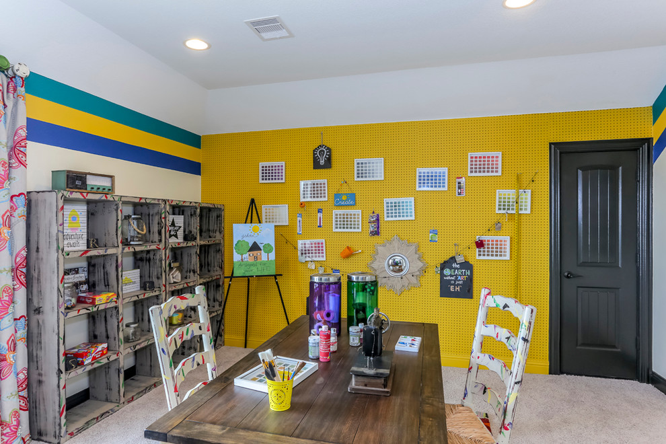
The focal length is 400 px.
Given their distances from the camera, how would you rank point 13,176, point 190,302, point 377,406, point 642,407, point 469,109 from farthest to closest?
point 469,109 → point 642,407 → point 13,176 → point 190,302 → point 377,406

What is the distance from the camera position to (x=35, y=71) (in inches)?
104

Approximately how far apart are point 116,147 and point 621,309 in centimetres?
476

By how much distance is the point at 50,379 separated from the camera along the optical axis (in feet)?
8.48

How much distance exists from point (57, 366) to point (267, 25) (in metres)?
2.69

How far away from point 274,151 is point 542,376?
3520mm

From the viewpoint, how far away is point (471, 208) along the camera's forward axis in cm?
396

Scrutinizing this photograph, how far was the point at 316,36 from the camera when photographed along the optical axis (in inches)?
119

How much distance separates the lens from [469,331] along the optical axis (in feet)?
13.1

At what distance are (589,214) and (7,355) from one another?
185 inches

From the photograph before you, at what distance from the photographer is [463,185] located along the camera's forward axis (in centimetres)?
397

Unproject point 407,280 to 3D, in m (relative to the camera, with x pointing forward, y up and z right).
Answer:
(4.09, -0.60, 0.76)

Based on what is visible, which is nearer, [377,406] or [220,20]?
[377,406]

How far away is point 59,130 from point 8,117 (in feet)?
1.36

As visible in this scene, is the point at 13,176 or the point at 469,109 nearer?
the point at 13,176

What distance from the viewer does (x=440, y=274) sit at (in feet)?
13.2

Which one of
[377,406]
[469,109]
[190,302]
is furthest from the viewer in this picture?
[469,109]

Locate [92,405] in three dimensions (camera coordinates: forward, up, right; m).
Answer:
(3.03, -1.40, -1.82)

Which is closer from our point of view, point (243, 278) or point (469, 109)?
point (469, 109)

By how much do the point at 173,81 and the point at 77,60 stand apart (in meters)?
0.96

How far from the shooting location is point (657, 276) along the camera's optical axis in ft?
11.6

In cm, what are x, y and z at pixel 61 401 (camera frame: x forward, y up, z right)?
(257, -116, -175)

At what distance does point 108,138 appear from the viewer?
10.9ft
